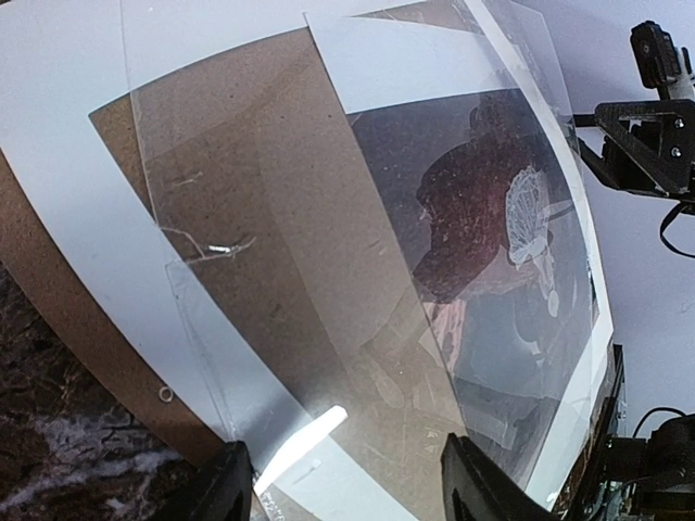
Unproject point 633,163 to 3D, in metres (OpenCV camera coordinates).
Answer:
(0.240, -0.080, 0.230)

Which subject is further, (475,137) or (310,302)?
(475,137)

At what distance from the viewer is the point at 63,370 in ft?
0.24

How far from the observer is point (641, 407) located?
1.739 ft

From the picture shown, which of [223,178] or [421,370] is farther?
[421,370]

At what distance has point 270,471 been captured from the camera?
10.3 cm

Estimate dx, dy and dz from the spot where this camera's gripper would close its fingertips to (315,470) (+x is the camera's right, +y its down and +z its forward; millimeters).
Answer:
(-10, 16, 20)

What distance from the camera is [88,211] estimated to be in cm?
7.9

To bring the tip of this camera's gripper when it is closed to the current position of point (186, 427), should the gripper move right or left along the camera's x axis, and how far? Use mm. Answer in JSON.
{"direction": "left", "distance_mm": 44}

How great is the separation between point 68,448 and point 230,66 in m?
0.12

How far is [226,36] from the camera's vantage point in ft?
0.35

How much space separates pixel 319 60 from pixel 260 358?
0.370ft

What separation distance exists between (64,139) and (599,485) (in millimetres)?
598

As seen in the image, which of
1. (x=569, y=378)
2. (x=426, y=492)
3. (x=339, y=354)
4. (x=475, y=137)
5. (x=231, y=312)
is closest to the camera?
(x=231, y=312)

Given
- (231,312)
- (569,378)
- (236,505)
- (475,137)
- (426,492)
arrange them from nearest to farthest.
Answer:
1. (236,505)
2. (231,312)
3. (426,492)
4. (475,137)
5. (569,378)

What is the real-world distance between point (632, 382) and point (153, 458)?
767mm

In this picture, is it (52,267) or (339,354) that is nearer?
(52,267)

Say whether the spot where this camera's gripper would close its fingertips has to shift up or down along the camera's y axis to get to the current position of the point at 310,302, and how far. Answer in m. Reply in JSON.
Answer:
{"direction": "up", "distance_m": 0.041}

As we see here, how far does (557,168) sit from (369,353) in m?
0.28

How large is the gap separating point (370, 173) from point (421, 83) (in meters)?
0.07

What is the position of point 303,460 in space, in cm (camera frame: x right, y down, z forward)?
(-1.1, 6.5, 11.0)

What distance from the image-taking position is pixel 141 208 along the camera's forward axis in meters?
0.09

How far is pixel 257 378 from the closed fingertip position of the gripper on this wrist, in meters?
0.04

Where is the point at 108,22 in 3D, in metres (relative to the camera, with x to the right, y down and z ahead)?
(-0.070, -0.073, 0.082)

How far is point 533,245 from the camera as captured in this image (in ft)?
0.78

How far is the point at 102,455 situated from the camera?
0.246 ft

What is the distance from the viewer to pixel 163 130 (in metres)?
0.09
